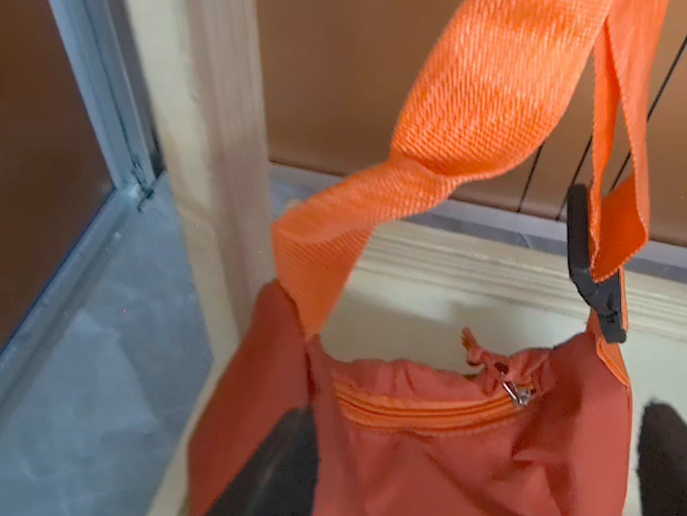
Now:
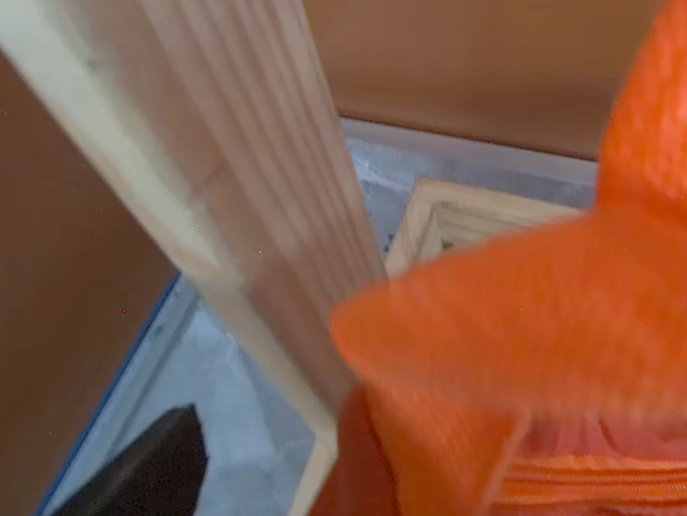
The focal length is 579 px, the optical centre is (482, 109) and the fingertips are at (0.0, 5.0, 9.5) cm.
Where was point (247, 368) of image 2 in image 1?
[127, 353]
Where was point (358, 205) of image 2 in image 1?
[270, 195]
